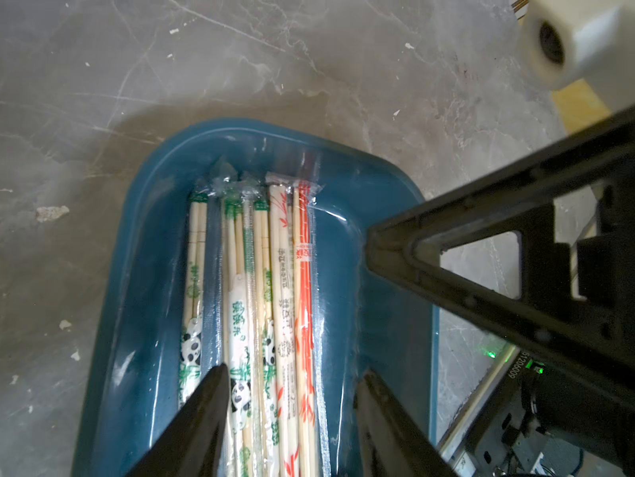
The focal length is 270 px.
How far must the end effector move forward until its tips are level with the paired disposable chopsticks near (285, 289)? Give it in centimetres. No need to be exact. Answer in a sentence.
The approach depth from the fingertips to the paired disposable chopsticks near (285, 289) is about 7 cm.
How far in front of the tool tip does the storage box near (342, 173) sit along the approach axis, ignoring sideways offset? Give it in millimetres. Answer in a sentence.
The forward offset of the storage box near (342, 173) from the gripper's fingertips along the approach axis is 100 mm.
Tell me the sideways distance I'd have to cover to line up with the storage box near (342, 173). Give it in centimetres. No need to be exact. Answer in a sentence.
I need to move sideways to line up with the storage box near (342, 173), and the move is 3 cm to the right.
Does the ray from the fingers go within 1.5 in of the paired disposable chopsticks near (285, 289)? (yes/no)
yes
